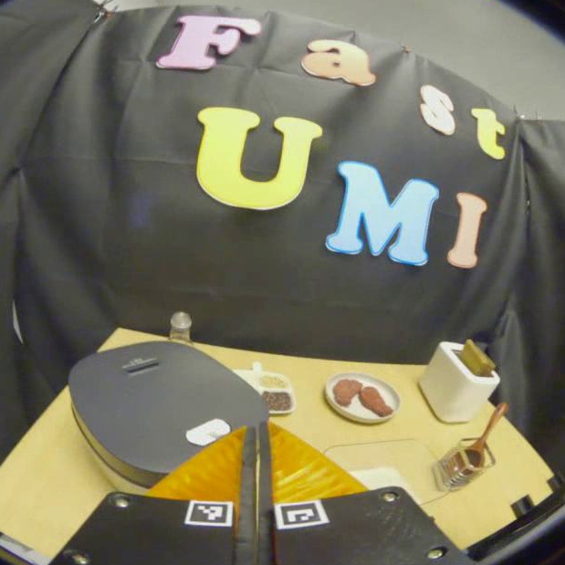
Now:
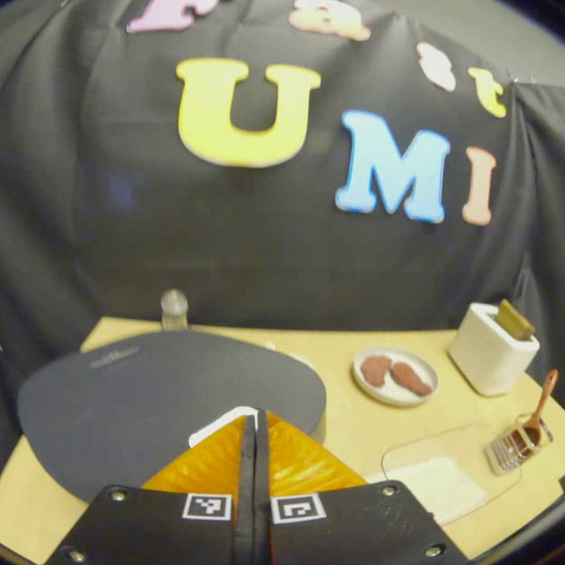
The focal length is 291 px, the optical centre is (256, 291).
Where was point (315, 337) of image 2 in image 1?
[298, 360]
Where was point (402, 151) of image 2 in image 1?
[391, 199]
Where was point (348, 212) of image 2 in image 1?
[336, 253]
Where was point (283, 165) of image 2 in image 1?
[282, 208]
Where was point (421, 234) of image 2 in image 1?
[404, 275]
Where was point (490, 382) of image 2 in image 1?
[450, 410]
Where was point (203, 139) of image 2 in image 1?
[216, 183]
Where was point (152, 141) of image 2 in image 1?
[173, 179]
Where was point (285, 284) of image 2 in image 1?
[275, 311]
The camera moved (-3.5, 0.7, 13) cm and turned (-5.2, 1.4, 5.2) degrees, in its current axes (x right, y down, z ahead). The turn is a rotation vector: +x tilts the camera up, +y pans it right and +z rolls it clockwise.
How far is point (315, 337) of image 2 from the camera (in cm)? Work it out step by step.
In image 1: (298, 360)
Lens distortion: too large to triangulate
Estimated depth ≈ 81.9 cm
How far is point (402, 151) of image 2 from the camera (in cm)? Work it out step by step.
In image 1: (391, 199)
Lens distortion: too large to triangulate
Estimated depth ≈ 68.0 cm
